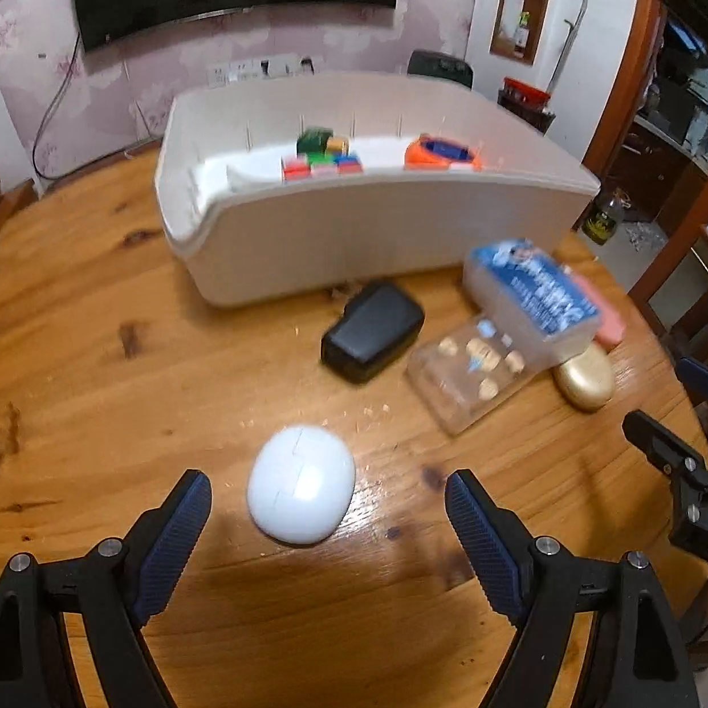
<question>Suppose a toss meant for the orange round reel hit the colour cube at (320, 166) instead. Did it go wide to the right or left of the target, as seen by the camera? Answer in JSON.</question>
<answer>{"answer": "left"}</answer>
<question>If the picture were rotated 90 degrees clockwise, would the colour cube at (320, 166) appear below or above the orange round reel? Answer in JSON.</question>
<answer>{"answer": "above"}</answer>
